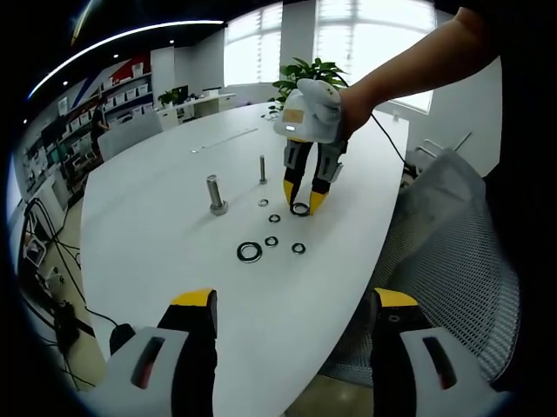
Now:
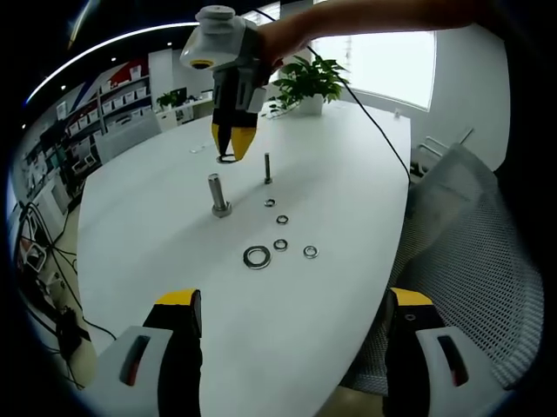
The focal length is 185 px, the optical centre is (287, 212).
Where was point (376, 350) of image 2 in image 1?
[356, 342]
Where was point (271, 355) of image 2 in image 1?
[258, 342]
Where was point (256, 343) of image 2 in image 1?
[245, 330]
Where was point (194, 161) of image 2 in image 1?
[194, 161]
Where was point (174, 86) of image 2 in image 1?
[176, 84]
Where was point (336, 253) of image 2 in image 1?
[323, 250]
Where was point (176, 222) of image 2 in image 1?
[175, 219]
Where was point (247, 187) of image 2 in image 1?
[243, 186]
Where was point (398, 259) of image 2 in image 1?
[384, 258]
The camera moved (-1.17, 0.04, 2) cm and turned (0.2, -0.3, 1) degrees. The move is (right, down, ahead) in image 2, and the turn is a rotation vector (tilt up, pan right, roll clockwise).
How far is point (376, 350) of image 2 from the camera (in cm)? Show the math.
Same point in image 1: (356, 342)
Lens distortion: too large to triangulate
Estimated depth: about 13.0 cm
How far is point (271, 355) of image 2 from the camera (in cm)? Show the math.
Same point in image 1: (258, 342)
Lens distortion: too large to triangulate
Estimated depth: about 13.5 cm
